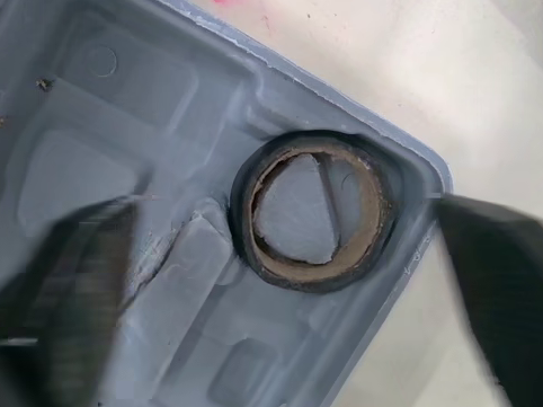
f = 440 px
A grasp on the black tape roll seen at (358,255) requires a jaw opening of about 4.2 centimetres.
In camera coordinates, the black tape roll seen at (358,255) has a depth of 11.6 centimetres.
